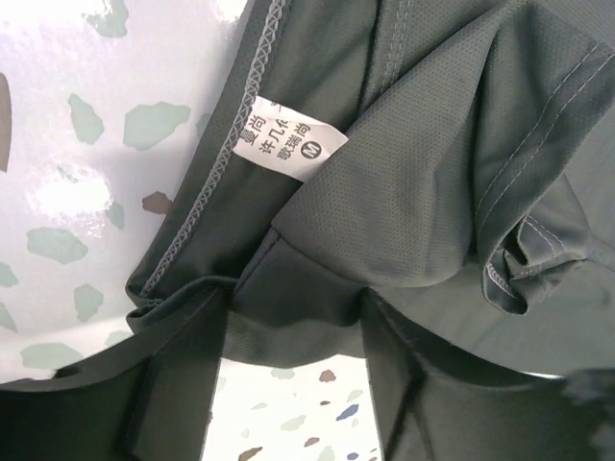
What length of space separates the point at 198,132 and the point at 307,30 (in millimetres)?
47

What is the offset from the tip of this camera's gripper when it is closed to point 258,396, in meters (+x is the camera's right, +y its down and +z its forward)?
(-0.021, 0.059, 0.044)

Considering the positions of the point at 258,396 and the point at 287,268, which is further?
the point at 258,396

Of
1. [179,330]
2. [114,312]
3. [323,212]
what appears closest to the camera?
[179,330]

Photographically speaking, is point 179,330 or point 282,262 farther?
point 282,262

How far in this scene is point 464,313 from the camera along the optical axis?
0.597 ft

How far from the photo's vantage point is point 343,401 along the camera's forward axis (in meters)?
0.22

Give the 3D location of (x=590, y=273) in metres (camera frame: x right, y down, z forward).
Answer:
(0.149, 0.021, 0.200)

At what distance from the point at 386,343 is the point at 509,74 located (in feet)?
0.30

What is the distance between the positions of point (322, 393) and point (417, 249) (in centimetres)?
11.8

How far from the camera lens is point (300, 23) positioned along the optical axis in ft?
0.35

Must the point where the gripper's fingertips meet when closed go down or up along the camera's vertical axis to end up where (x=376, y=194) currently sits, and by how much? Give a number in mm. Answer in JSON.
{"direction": "up", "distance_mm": 37}

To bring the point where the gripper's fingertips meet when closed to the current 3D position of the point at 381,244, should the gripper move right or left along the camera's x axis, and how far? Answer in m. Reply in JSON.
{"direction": "right", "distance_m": 0.031}

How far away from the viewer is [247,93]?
0.10 m

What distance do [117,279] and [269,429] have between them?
12.5cm

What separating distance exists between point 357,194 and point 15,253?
0.11m

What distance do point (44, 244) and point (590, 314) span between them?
27.8 cm

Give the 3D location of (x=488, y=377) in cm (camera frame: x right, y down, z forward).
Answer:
(3.1, 2.5, 6.5)

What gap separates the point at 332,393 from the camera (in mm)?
210

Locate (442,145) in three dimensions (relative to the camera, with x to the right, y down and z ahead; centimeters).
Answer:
(4.1, -2.8, 11.9)

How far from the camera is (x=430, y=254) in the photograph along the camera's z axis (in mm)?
134

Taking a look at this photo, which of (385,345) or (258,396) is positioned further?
(258,396)

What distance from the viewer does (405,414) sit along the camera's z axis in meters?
0.08

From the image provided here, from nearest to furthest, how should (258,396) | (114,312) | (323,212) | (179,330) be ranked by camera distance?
(179,330) < (323,212) < (114,312) < (258,396)

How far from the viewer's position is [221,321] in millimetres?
136

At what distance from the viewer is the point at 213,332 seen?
12.5 cm

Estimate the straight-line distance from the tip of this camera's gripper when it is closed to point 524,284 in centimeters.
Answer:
9.8
